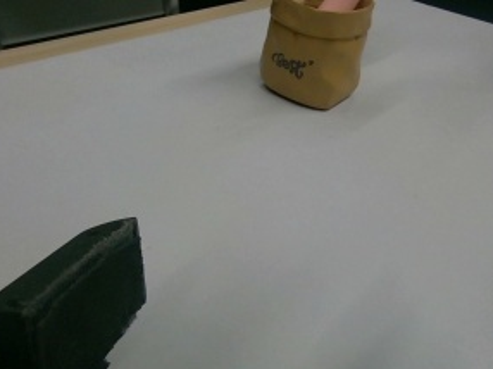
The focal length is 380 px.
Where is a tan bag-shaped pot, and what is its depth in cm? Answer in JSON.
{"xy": [314, 38], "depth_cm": 27.0}
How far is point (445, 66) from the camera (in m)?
0.414
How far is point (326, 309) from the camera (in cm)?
17.4
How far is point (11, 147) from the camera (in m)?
0.239
